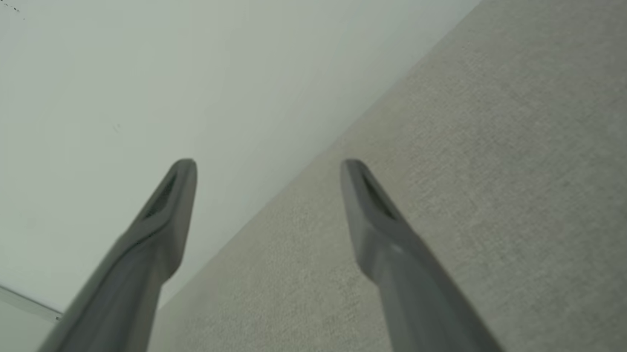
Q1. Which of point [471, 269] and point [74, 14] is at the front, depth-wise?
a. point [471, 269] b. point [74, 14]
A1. a

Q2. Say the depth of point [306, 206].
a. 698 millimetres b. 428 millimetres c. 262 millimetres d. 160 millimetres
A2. b

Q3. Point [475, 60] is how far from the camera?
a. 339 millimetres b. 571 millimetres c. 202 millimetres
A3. a

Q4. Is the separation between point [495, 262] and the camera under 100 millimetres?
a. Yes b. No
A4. b

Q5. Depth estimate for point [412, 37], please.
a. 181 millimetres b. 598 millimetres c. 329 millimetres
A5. b

